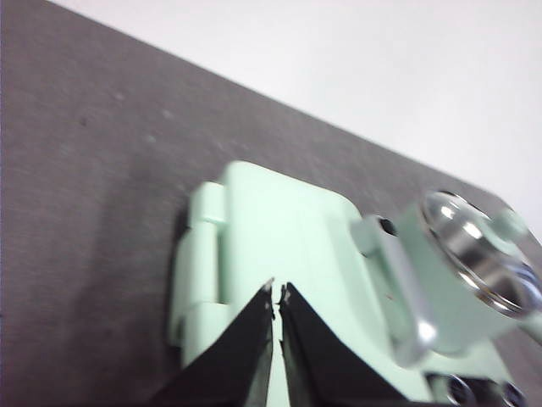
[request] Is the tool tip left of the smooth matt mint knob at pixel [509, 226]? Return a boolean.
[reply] true
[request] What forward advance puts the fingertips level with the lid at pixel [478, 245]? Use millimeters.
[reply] roughly 230 millimeters
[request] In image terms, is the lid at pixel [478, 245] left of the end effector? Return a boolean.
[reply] false
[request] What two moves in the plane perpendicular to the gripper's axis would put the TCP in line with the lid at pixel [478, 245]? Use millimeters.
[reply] right: 193 millimeters; down: 97 millimeters
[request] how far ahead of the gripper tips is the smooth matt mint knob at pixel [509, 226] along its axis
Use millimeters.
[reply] roughly 233 millimeters
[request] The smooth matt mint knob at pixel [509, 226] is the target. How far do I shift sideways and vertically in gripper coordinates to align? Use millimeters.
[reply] right: 220 millimeters; down: 78 millimeters
